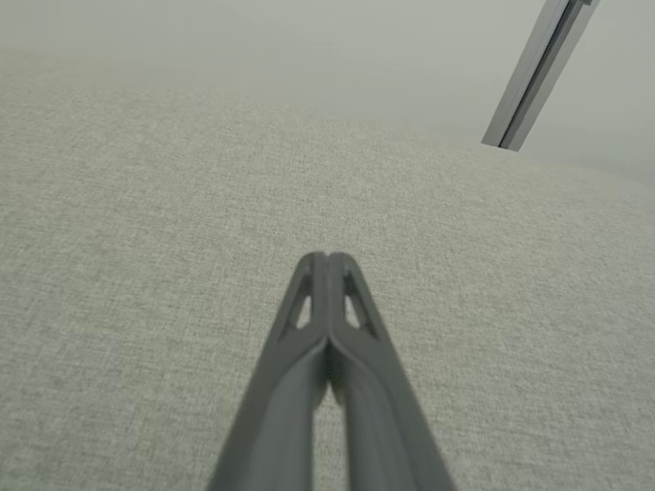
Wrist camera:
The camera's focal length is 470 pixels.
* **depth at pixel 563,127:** 69.8 centimeters
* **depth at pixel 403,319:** 21.2 centimeters
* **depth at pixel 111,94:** 34.6 centimeters
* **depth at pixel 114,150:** 27.7 centimeters
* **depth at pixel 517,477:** 16.9 centimeters
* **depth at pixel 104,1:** 63.9 centimeters
